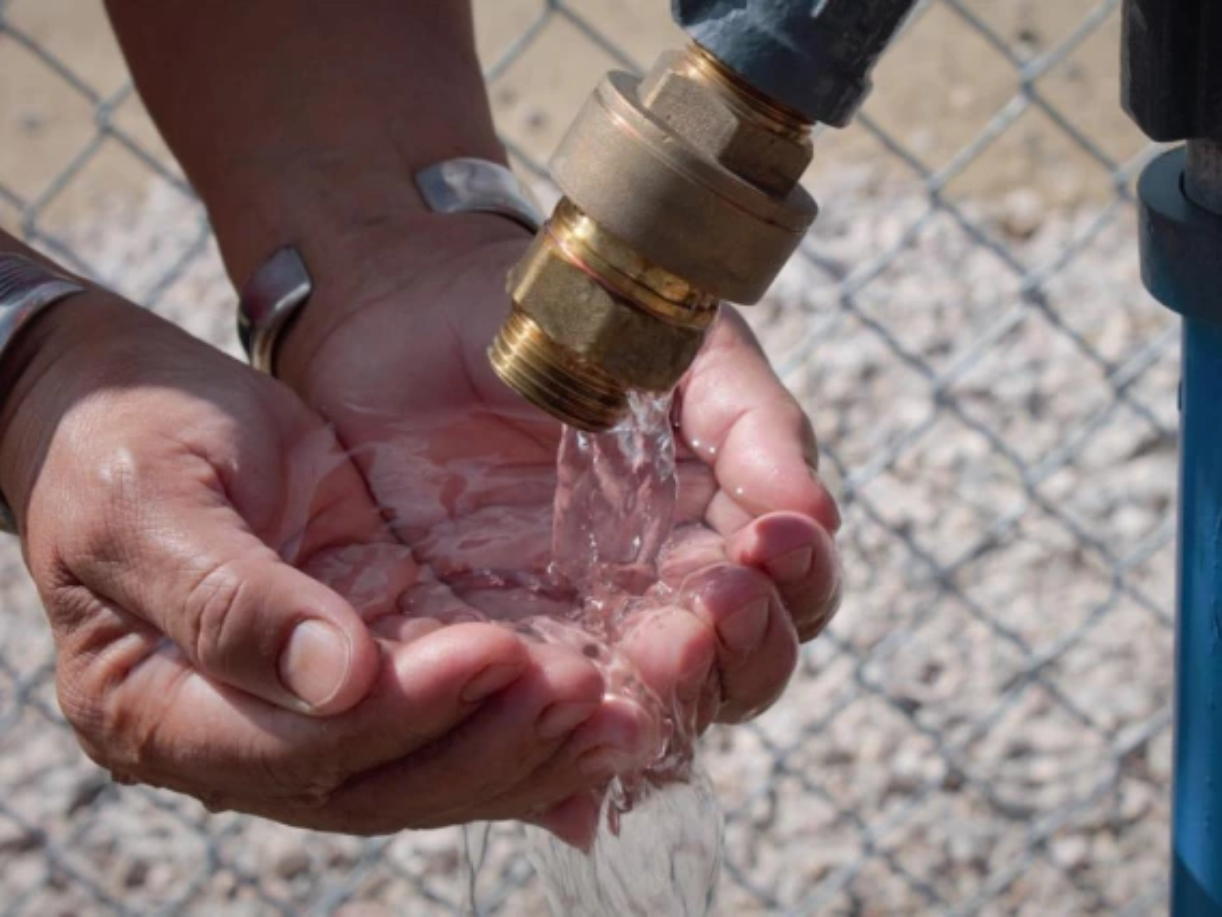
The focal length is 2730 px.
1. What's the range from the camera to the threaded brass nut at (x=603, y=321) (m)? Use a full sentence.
The distance between the lens and the threaded brass nut at (x=603, y=321) is 0.547 meters.
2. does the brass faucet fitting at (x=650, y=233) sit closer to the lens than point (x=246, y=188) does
Yes
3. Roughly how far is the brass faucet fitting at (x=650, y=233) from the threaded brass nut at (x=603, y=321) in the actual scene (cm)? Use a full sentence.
The segment joining the brass faucet fitting at (x=650, y=233) and the threaded brass nut at (x=603, y=321) has a length of 2.6 centimeters.
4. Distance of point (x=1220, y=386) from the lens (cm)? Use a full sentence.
In camera coordinates, point (x=1220, y=386) has a depth of 56.1 centimeters.
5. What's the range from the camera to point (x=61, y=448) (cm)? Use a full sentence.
Relative to the camera, point (x=61, y=448) sits at a depth of 64.3 centimeters.
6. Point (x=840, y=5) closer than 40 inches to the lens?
Yes
